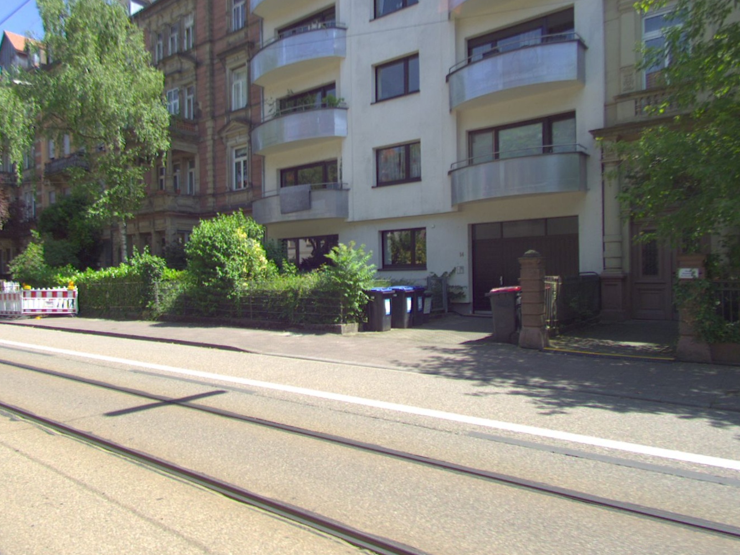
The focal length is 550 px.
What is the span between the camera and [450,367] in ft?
32.2

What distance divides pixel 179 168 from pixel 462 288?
16.0 m

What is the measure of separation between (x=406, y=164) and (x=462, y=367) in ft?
47.6

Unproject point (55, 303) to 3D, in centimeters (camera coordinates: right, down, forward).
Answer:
(-1235, 98, 2050)

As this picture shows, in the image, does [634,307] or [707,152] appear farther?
[634,307]

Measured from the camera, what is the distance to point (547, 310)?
1086 centimetres

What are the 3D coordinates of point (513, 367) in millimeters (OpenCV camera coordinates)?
(2362, 1464, 9604)

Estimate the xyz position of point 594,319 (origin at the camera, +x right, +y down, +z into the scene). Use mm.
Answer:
(5446, 1003, 14331)

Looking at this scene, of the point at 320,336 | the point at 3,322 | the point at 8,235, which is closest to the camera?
the point at 320,336

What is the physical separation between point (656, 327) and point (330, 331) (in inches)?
328

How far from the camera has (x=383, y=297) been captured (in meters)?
13.8

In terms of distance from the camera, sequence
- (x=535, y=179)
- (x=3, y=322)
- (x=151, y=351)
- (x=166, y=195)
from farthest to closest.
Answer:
1. (x=166, y=195)
2. (x=3, y=322)
3. (x=535, y=179)
4. (x=151, y=351)

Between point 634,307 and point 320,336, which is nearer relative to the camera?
point 320,336

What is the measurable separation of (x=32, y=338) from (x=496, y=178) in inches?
568

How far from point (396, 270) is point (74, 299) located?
41.3 feet

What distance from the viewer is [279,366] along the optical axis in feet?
34.1

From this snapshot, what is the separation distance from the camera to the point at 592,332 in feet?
46.2

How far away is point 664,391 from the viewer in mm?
7936

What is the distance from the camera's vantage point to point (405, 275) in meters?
19.1

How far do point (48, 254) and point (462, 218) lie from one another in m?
23.5

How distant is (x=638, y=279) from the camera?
15.5 metres

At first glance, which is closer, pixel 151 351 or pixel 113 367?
pixel 113 367

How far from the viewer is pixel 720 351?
9.23 meters
